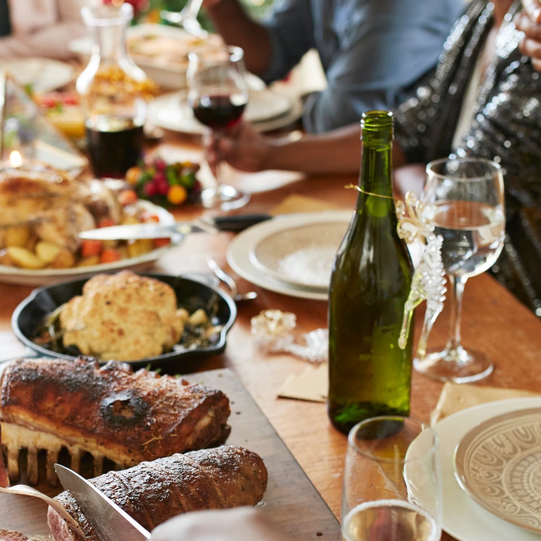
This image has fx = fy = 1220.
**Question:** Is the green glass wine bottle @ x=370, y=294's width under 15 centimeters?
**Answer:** yep

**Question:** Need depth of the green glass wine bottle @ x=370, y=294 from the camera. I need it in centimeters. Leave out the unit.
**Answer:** 115.7

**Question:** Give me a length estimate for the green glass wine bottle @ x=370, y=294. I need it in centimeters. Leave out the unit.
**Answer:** 29.0

